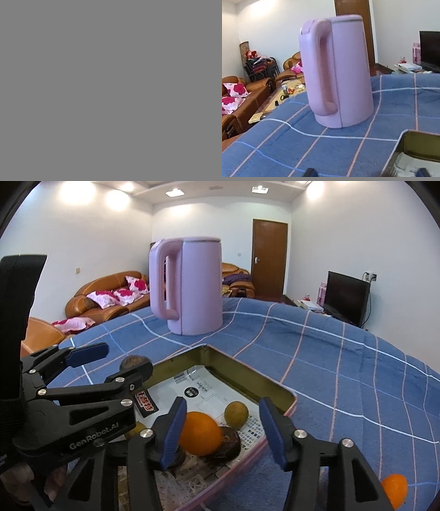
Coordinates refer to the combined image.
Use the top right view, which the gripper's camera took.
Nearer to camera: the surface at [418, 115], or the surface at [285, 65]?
the surface at [418, 115]

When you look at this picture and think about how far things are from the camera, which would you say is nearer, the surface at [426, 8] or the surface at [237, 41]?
the surface at [426, 8]

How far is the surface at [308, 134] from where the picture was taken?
approximately 31.6 centimetres

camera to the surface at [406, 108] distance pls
approximately 33.4 centimetres

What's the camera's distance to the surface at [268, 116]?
approximately 38.0 centimetres

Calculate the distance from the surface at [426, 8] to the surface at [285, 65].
approximately 305.1 centimetres

